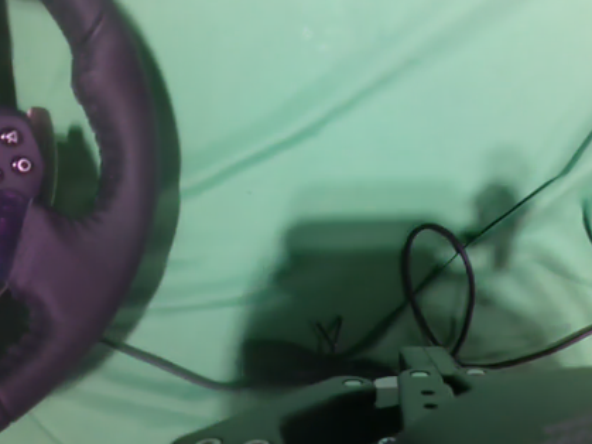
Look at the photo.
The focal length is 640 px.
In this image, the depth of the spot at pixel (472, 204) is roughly 41.0 centimetres.
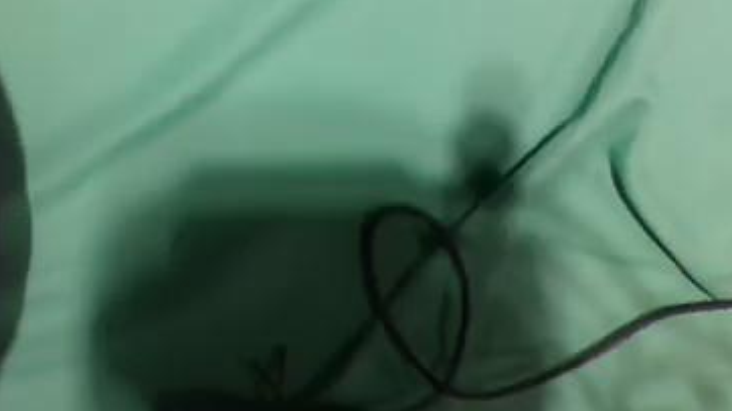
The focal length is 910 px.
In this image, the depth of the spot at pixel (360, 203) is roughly 41.7 centimetres.
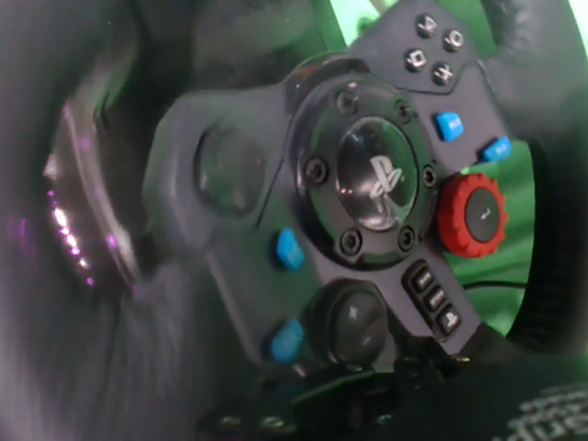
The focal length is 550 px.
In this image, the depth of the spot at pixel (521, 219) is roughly 35.6 centimetres.
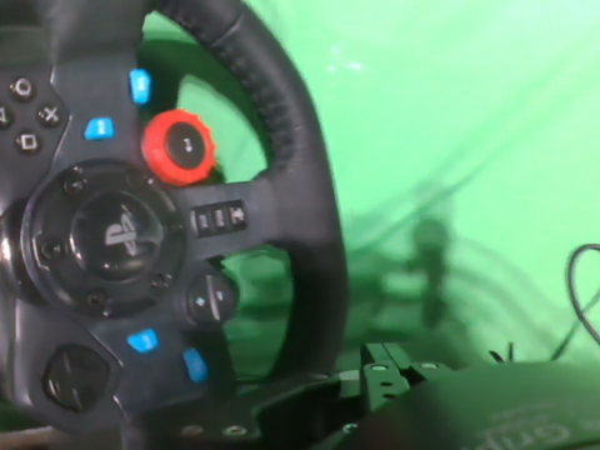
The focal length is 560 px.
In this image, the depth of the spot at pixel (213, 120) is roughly 39.6 centimetres.
